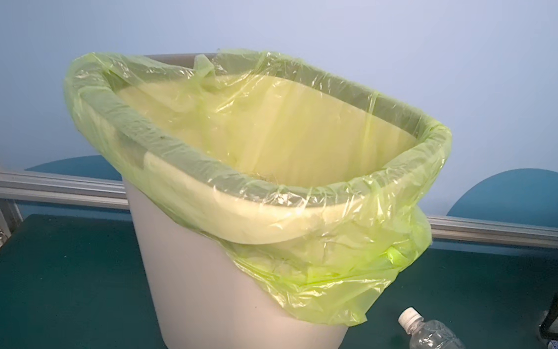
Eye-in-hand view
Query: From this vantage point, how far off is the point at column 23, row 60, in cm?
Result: Estimated at 48.5 cm.
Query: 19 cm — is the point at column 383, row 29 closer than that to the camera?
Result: no
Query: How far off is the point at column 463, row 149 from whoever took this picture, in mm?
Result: I'd estimate 551 mm.
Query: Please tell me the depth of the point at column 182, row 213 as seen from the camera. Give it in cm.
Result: Close to 19.1 cm.
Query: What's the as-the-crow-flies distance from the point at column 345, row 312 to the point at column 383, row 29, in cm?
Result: Around 38.0 cm.
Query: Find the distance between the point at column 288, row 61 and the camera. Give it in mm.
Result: 390 mm, roughly.
